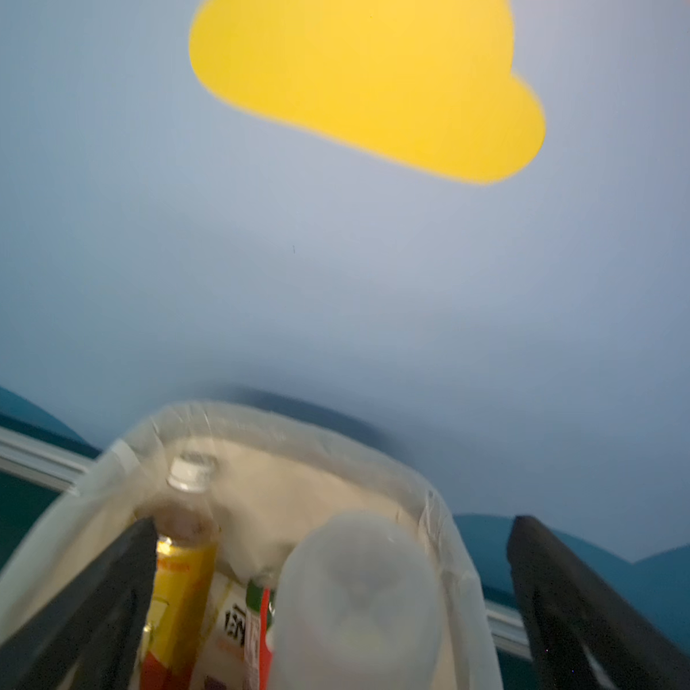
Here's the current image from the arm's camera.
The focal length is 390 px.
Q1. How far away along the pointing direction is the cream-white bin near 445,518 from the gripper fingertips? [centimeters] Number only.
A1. 12.1

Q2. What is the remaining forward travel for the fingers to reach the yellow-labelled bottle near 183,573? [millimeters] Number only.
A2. 103

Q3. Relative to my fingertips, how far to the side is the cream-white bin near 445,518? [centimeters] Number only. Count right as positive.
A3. +8.6

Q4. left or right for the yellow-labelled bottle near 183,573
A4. left

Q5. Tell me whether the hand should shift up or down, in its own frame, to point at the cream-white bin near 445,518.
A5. down

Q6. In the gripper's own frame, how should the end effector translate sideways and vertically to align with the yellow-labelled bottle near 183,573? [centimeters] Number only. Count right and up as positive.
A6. (-9.6, -17.9)

